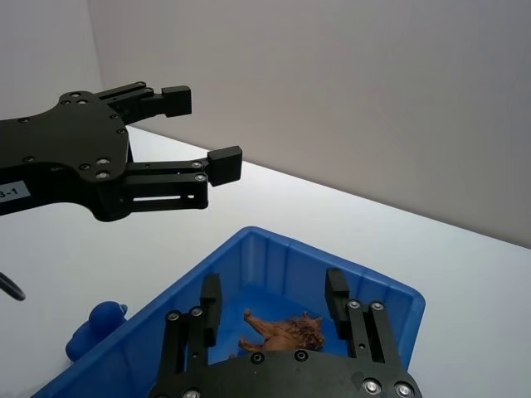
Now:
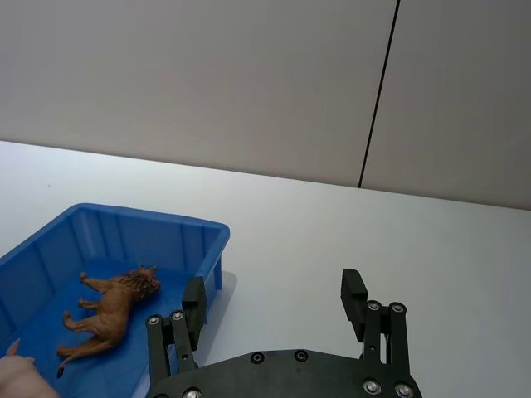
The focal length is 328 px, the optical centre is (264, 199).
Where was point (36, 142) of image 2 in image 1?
[198, 142]
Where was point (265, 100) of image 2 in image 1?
[457, 132]
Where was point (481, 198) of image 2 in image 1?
out of view
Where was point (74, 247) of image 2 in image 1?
[237, 271]
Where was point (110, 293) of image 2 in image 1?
[275, 341]
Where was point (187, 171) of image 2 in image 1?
[341, 196]
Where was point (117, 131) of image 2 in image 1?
[275, 142]
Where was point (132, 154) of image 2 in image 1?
[284, 168]
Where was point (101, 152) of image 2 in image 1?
[255, 160]
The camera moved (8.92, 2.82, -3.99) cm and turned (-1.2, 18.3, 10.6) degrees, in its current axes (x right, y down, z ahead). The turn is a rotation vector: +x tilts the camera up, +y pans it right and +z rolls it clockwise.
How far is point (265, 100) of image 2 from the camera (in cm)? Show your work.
Match in image 1: (457, 132)
Lens distortion: small
Without the rotation = (457, 132) rotated by (1.2, -18.3, -10.6) degrees = (322, 111)
Shift in x = 322 − 265 = 57 px
Pixels from centre = 322 − 264 = 58 px
Depth = (focal length × move right − pixels from centre × move ahead) ÷ shift = (328 × 8.92 − 58 × (-3.99)) ÷ 57 = (2925.76 − (-231.42)) ÷ 57 = 3157.18 ÷ 57 = 55.4 cm
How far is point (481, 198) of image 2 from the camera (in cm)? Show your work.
Match in image 1: out of view, so can't triangulate
Depth by eye ≈ 55.3 cm
